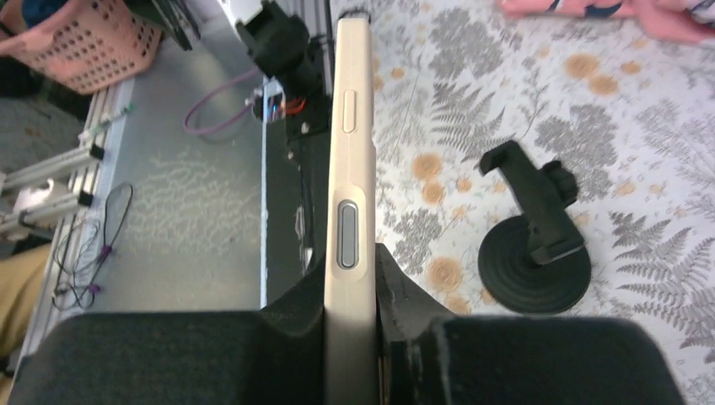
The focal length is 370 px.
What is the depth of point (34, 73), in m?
1.910
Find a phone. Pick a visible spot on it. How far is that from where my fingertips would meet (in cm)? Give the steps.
Where the fingertips would meet: pixel (358, 251), depth ≈ 14.9 cm
Phone: pixel (351, 305), depth ≈ 8.5 cm
Ahead = object depth − fingertip depth = 8.5 − 14.9 = -6.4 cm
Right of the fingertips ≈ -0.1 cm
Down from the fingertips ≈ 0.5 cm
Distance = √(ahead² + right² + down²) = √((-6.4)² + (-0.1)² + 0.5²) = 6.4 cm
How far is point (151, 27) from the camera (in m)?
0.805
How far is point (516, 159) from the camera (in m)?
0.226
